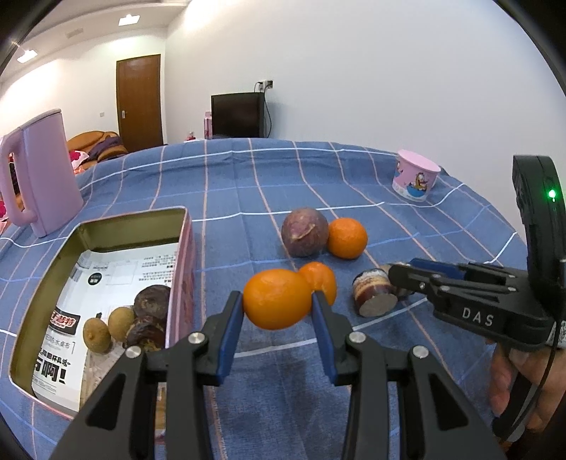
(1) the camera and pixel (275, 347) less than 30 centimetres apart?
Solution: Yes
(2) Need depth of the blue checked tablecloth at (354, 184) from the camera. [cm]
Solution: 39.8
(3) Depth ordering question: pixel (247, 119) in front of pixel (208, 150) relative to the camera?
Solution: No
